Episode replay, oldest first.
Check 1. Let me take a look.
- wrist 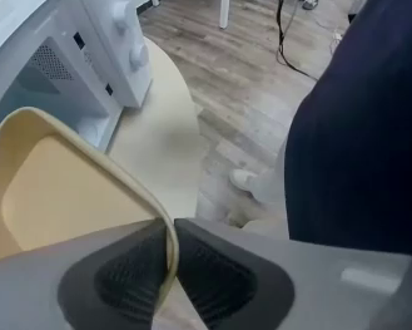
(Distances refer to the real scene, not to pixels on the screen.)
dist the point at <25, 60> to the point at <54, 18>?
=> About 6.0 cm
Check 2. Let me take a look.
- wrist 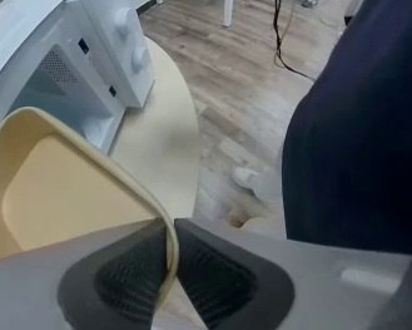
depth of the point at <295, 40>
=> About 143.0 cm
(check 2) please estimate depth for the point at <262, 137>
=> About 117.4 cm
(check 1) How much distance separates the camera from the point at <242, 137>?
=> About 116.2 cm
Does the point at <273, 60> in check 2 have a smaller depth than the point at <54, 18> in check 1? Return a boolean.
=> False
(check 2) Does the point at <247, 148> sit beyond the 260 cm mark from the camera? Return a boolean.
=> False
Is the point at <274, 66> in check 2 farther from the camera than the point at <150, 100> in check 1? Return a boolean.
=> True
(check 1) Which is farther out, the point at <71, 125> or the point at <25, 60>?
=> The point at <71, 125>
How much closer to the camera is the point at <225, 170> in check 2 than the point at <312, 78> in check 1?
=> 23.4 cm
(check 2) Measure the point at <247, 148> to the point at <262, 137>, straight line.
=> About 12.7 cm
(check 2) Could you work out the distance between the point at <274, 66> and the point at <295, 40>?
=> About 43.3 cm
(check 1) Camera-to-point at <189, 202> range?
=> About 31.2 cm
